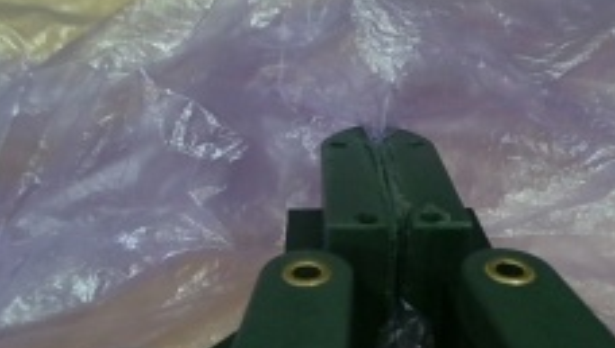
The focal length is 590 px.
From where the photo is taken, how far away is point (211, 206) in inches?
5.90

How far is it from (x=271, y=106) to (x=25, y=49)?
0.090m

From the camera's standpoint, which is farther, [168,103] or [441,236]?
[168,103]

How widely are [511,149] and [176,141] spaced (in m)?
0.093

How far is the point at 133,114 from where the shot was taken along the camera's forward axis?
6.73 inches

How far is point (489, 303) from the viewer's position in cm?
6.7

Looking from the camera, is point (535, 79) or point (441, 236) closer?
point (441, 236)

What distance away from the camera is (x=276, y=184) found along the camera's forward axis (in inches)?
5.90

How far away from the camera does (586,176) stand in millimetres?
158

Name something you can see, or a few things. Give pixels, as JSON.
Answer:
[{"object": "bag", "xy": [87, 101]}]

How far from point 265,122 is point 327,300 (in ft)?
0.331

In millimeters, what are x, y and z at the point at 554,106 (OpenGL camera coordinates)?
(71, 20, -166)

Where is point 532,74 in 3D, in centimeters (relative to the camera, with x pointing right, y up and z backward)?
(6.7, 3.0, -17.1)

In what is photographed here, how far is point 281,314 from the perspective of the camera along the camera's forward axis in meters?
0.065

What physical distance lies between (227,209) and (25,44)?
0.332 ft

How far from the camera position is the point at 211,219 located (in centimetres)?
14.6

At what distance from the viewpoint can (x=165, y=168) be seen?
6.38 inches

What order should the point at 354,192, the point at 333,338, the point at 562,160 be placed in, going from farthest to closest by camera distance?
the point at 562,160 > the point at 354,192 > the point at 333,338
